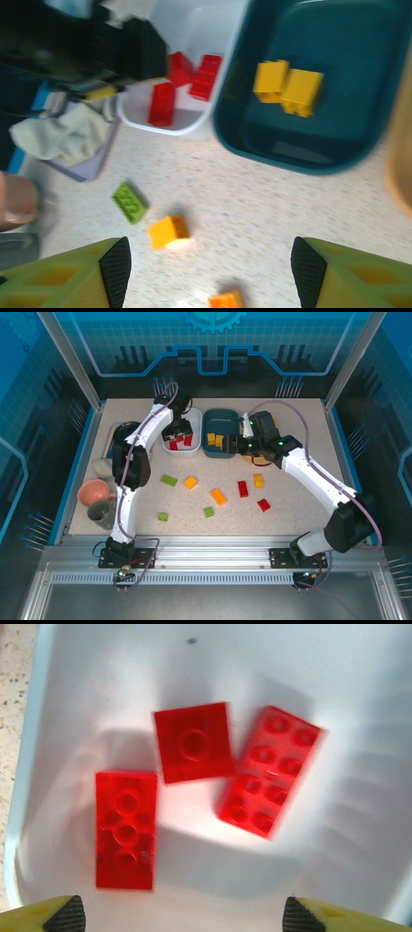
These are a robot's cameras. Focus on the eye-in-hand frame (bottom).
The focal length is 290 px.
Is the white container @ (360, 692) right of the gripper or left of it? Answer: right
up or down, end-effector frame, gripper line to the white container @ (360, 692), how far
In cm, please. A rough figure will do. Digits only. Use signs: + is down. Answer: -6
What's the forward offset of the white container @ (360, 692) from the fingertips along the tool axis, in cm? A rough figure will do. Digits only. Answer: 10
